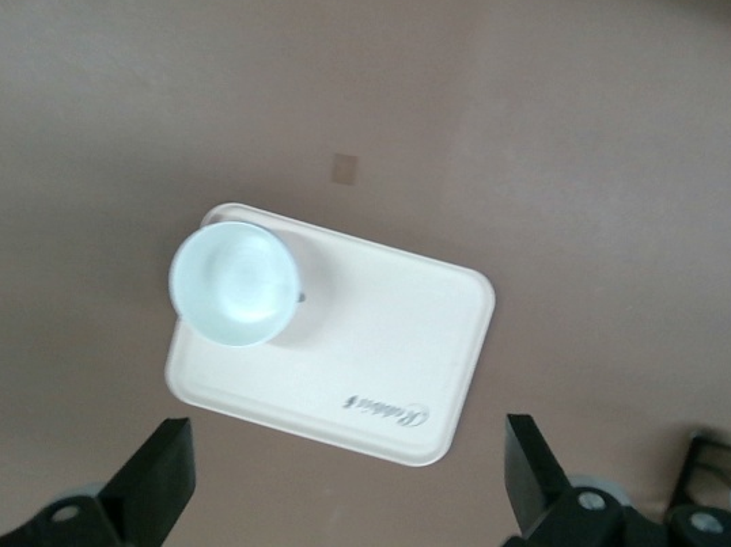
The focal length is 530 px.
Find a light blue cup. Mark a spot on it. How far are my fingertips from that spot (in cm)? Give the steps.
Where the fingertips would meet: pixel (351, 426), depth ≈ 16.4 cm
Light blue cup: pixel (234, 274), depth ≈ 52.9 cm
Ahead = object depth − fingertip depth = 52.9 − 16.4 = 36.5 cm
Right of the fingertips ≈ -14.1 cm
Down from the fingertips ≈ -1.4 cm
Total distance = √(ahead² + right² + down²) = √(36.5² + (-14.1)² + (-1.4)²) = 39.2 cm
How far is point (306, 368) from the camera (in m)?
0.556
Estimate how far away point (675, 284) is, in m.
0.544
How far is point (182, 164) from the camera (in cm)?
53.8
